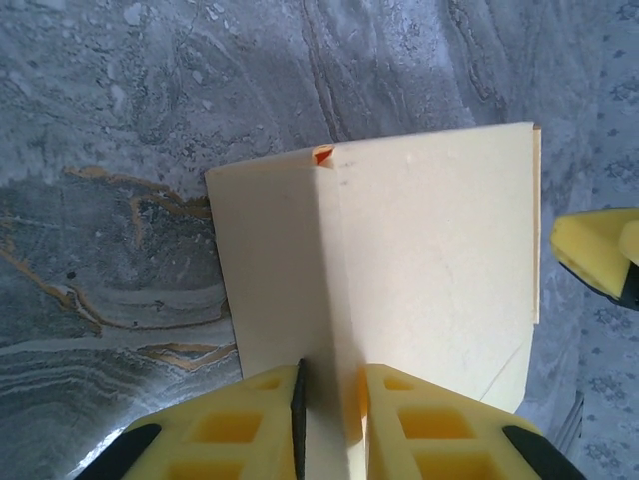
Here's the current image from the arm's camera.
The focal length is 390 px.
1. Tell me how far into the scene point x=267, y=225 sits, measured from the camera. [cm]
about 8.8cm
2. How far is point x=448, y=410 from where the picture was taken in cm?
about 6.9cm
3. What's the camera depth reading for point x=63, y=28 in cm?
about 7.7cm
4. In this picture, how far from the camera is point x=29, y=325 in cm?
about 7.6cm
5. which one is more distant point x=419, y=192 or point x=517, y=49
point x=517, y=49
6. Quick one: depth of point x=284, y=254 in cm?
about 8.7cm
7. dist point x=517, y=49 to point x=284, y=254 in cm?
about 27.8cm
